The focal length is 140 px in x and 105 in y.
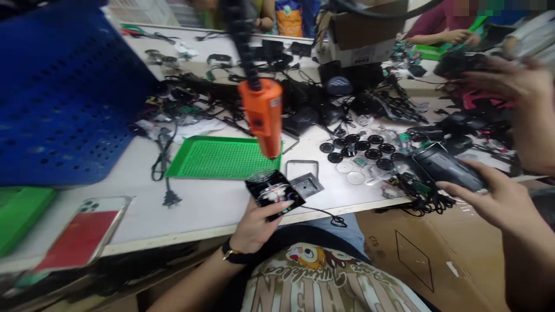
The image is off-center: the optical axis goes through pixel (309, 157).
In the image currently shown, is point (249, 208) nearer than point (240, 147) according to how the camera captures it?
Yes

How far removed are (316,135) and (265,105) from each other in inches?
13.59

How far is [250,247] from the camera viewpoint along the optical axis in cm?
22.5

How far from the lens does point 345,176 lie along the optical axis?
1.245 feet

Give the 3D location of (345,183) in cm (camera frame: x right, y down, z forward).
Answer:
(9.5, 9.2, 36.7)

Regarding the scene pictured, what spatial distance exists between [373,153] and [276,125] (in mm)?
328

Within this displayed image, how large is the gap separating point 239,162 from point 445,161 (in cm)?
44.2

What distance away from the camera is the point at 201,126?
41.1 cm

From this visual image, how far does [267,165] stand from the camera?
1.238 ft

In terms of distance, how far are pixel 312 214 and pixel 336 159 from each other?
20.4 cm

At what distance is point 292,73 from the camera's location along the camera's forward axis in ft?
2.022

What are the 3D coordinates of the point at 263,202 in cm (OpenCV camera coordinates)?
(-8.3, 10.7, 25.0)

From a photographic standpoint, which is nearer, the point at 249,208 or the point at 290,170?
the point at 249,208

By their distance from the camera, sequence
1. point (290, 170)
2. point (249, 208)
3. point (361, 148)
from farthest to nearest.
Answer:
point (361, 148), point (290, 170), point (249, 208)

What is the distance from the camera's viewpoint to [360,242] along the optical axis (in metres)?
0.440

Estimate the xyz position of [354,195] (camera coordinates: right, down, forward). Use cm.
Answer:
(11.7, 13.1, 36.1)

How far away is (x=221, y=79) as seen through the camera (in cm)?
51.9

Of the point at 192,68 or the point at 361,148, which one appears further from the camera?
the point at 192,68

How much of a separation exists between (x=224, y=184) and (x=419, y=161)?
1.367 feet

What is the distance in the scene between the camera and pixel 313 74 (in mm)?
661

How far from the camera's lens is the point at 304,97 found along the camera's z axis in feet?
1.505

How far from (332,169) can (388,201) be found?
0.179m

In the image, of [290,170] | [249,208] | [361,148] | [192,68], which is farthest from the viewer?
[192,68]
